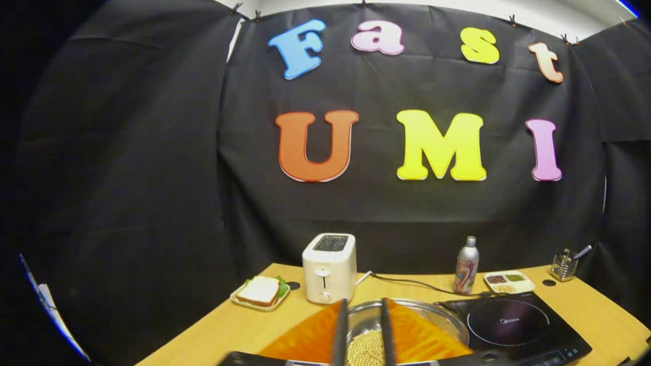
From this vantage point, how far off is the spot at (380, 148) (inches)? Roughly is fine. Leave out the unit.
34
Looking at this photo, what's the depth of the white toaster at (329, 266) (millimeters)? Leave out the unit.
517
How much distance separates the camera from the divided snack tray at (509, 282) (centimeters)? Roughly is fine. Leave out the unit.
48
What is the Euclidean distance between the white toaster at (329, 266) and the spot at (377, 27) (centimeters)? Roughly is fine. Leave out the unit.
114
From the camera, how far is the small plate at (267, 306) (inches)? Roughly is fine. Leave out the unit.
19
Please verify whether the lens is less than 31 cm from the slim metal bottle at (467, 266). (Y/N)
N
